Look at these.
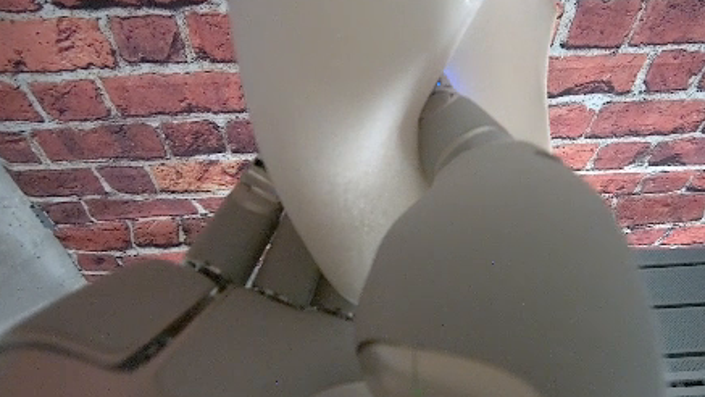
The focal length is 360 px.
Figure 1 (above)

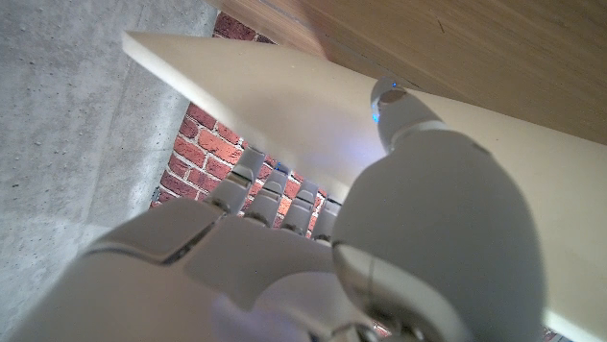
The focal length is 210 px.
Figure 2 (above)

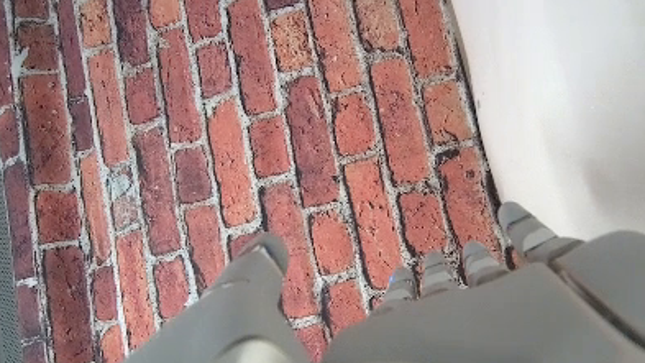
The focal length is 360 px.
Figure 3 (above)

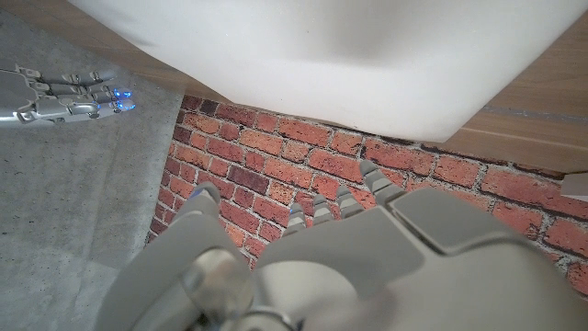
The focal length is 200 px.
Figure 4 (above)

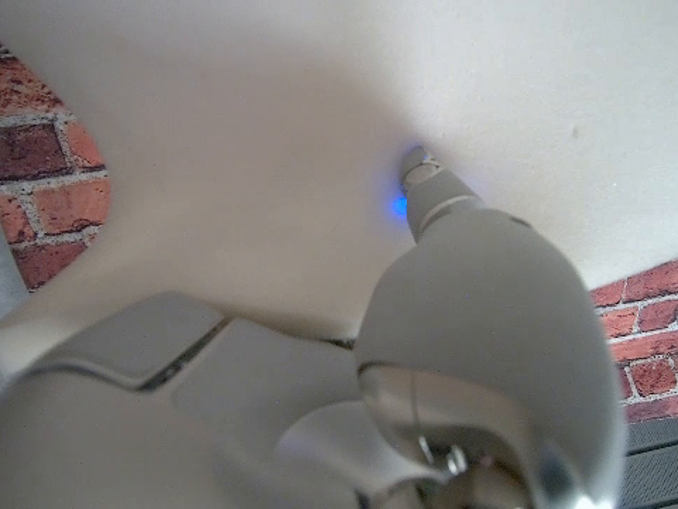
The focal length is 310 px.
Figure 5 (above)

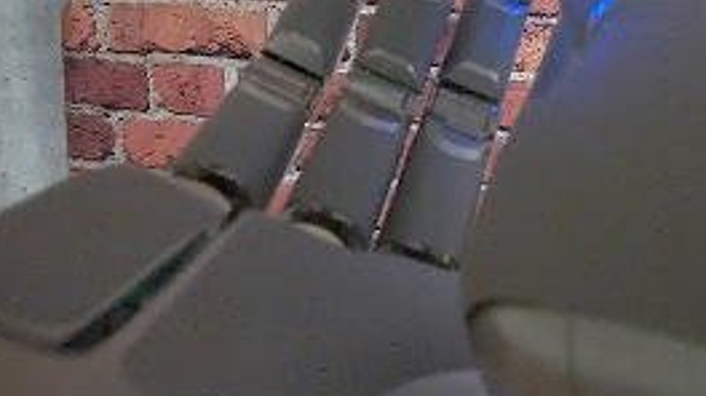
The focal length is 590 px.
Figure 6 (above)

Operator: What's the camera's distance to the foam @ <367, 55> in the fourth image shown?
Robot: 23.2 centimetres
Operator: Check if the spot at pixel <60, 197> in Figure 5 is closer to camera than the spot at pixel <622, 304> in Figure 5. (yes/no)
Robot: Yes
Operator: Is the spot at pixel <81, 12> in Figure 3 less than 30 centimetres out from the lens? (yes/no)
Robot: No
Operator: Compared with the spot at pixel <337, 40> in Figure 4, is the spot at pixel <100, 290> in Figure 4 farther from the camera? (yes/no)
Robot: Yes
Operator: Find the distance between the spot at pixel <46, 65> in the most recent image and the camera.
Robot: 86.3 centimetres
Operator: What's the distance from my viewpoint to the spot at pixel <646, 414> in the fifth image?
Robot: 59.1 centimetres
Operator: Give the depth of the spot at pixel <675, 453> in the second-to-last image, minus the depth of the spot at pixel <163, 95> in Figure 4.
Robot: 27.9 centimetres
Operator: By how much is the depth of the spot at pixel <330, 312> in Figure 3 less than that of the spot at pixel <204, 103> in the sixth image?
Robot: 25.5 centimetres
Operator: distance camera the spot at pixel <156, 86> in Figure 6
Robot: 78.8 centimetres
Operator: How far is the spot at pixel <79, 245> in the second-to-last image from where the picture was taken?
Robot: 45.9 centimetres
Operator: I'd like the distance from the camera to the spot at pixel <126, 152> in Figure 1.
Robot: 59.0 centimetres
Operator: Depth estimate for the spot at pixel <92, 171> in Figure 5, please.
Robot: 43.6 centimetres
